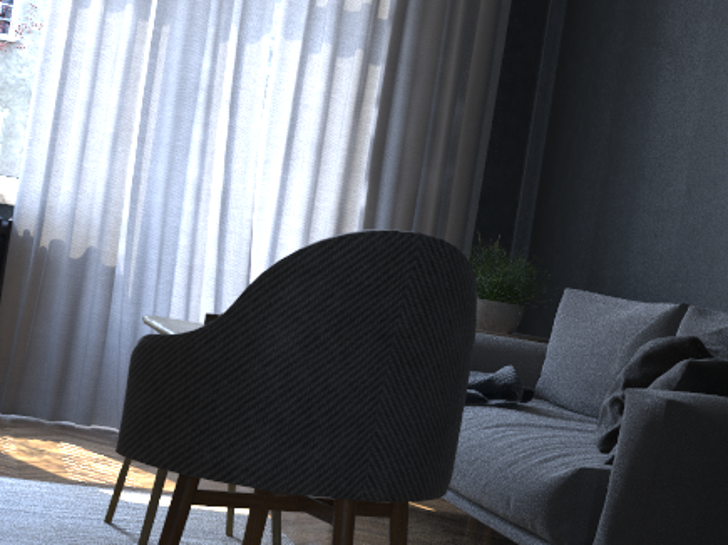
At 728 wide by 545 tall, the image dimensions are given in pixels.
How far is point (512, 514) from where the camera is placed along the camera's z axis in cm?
327

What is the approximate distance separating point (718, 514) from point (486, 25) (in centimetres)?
356

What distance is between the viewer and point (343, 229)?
5.94 metres

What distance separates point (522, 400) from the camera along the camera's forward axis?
4.34m

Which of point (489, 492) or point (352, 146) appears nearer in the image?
point (489, 492)

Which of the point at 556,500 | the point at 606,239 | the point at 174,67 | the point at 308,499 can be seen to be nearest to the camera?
the point at 308,499

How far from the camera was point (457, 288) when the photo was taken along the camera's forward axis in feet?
8.26

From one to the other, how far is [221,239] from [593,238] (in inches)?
56.5

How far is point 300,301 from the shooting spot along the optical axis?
2417mm

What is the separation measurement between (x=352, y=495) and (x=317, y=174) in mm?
3525

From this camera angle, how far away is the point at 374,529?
172 inches

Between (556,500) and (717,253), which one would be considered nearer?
(556,500)

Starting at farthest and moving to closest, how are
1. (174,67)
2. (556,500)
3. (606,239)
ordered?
(174,67)
(606,239)
(556,500)

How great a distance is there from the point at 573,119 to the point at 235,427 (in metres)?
3.71

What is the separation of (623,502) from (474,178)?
3332mm

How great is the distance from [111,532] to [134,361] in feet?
4.13

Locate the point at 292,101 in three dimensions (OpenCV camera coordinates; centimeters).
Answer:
(-29, -68, 591)

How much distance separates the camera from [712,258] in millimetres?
4585

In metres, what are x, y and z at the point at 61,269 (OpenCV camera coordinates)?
(-1.16, -0.01, 5.71)

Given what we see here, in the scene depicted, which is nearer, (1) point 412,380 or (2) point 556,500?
(1) point 412,380

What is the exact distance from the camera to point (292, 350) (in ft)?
7.96

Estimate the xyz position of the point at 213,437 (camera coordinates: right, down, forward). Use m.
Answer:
(-0.25, 0.27, 2.45)

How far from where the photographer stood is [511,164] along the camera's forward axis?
633 centimetres
